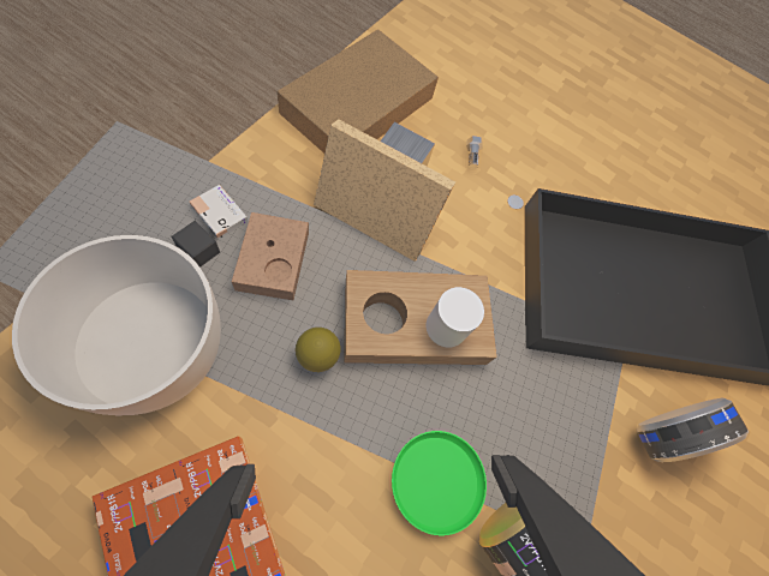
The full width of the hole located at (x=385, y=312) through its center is 44 mm.
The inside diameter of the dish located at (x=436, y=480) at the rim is 84 mm.
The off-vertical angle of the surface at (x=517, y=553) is 49°.
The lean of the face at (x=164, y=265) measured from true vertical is 7°.
